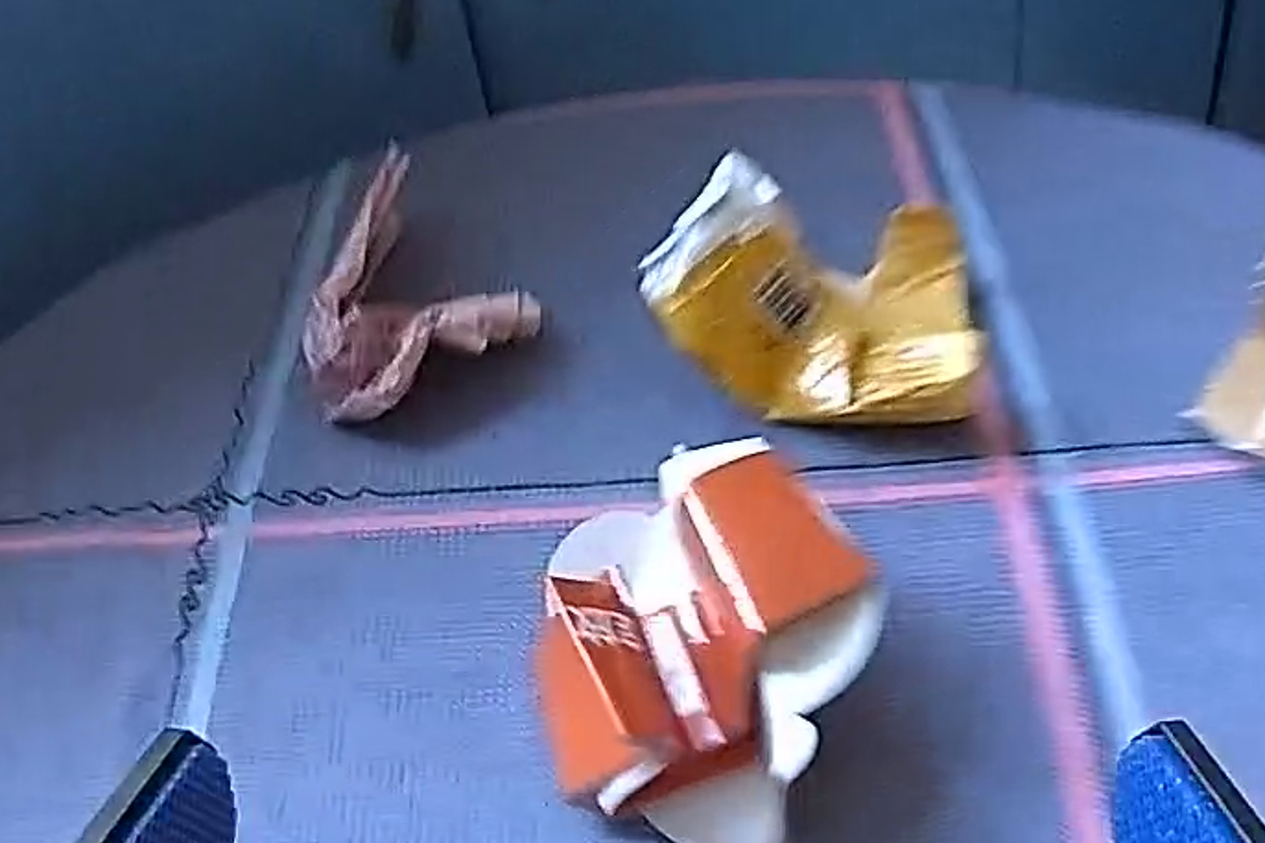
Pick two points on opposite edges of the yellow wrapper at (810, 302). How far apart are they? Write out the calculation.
Actual size ≈ 7.1 cm
Endpoints: (645, 260), (984, 346)
Size in pixels = sqrt((984 - 645)^2 + (346 - 260)^2) = 350 px
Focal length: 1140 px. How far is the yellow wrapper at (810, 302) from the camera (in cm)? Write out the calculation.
Distance from the camera = focal length * actual size / size in pixels = 1140 * 7.1 / 350 = 23.1 cm
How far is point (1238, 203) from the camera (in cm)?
27.3
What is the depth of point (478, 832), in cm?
18.5
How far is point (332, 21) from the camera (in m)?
0.357
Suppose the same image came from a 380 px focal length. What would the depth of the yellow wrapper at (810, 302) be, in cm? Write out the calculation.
Distance from the camera = focal length * actual size / size in pixels = 380 * 7.1 / 350 = 7.7 cm
